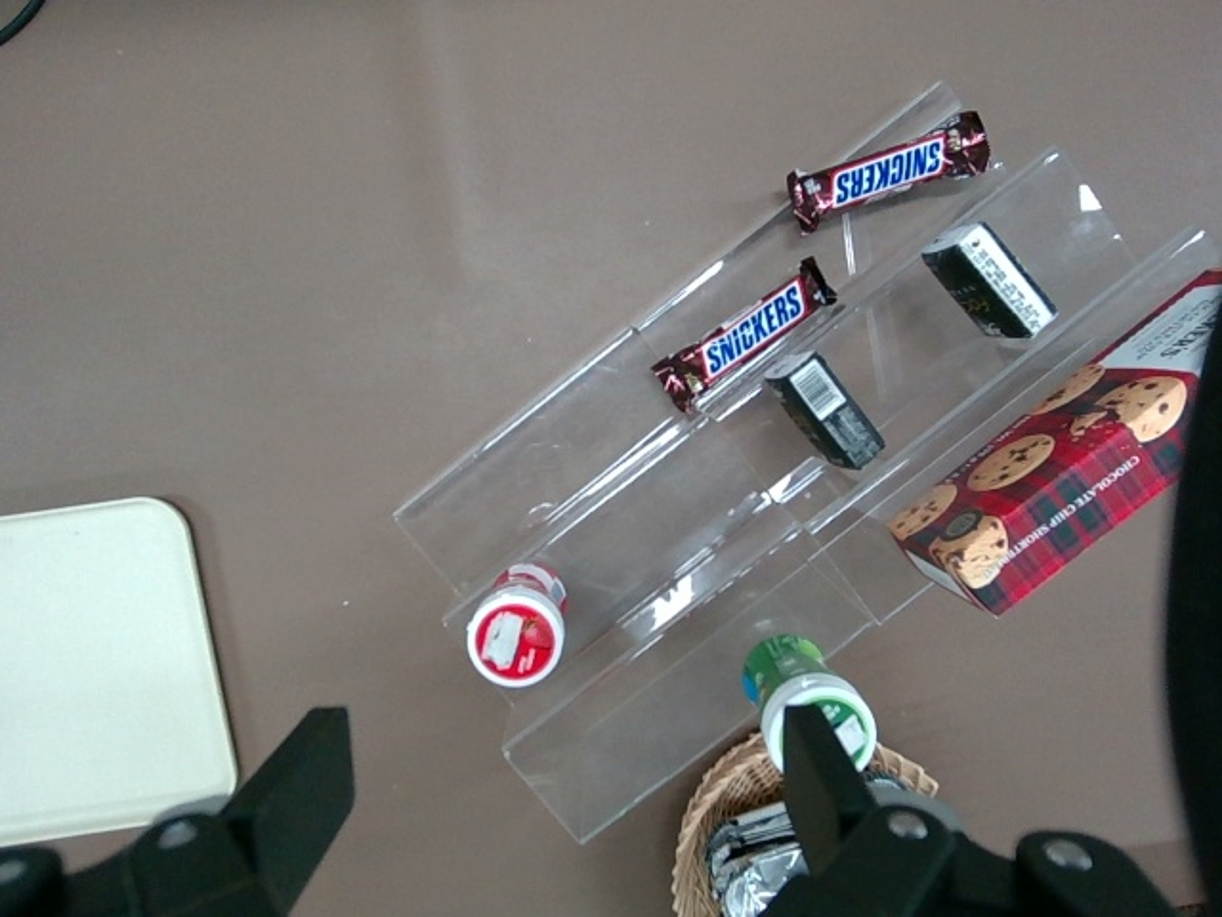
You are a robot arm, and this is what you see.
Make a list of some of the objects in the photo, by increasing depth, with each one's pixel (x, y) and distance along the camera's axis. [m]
1. red cookie box: [1089, 455], 0.377 m
2. Snickers candy bar: [970, 262], 0.427 m
3. Snickers candy bar: [804, 384], 0.430 m
4. white jar red label: [516, 635], 0.434 m
5. Snickers candy bar: [686, 375], 0.501 m
6. Snickers candy bar: [959, 148], 0.513 m
7. clear acrylic display stand: [678, 545], 0.591 m
8. wicker basket: [745, 778], 0.601 m

